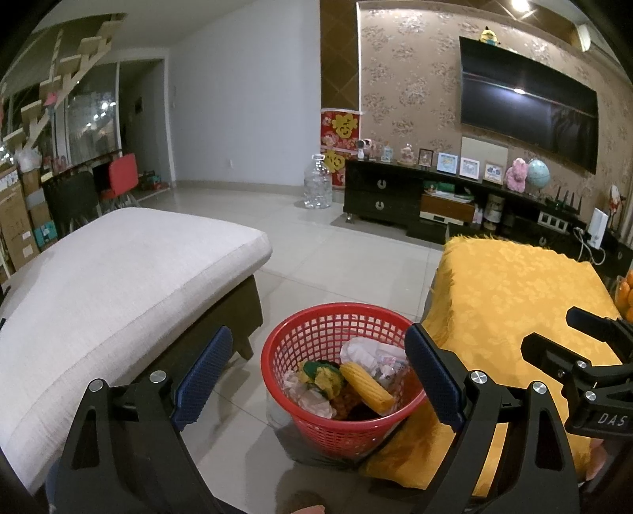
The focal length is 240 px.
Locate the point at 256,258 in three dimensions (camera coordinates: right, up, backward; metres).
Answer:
(-0.133, 0.011, -0.525)

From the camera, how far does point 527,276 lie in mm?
424

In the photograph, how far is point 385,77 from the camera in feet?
4.602

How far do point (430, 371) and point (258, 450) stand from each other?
0.609 m

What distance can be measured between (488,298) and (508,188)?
1216 millimetres

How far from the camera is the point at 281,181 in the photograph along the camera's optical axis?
7.581 ft

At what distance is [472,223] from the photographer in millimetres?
1417

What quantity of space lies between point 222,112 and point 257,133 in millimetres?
585

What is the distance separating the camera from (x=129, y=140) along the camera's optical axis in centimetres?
317.4

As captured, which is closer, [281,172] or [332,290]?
[332,290]

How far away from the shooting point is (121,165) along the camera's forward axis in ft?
4.895

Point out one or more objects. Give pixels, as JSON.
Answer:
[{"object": "red plastic mesh basket", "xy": [316, 328]}]

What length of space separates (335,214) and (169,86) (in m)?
3.103

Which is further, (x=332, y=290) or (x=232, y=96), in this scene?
(x=232, y=96)

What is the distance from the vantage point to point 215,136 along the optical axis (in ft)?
7.824

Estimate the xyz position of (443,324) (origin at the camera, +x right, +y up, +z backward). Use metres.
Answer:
(0.203, -0.099, -0.348)

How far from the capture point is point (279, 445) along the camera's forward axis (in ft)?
1.593

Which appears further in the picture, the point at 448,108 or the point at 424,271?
the point at 448,108
